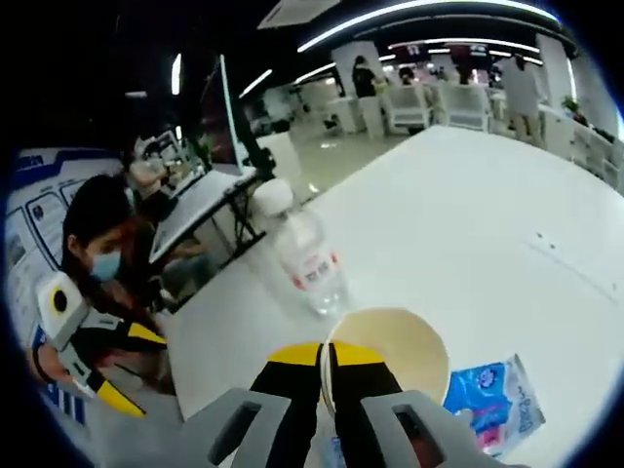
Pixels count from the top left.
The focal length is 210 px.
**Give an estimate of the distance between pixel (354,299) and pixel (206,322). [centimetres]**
I'd say 27.2 centimeters.

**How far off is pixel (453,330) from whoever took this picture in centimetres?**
18.5 centimeters from the camera.

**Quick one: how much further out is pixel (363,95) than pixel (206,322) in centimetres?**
Roughly 222.4 centimeters.

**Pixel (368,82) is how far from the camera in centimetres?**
I'd say 237.4 centimeters.

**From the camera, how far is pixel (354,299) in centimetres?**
26.7 centimeters or so.

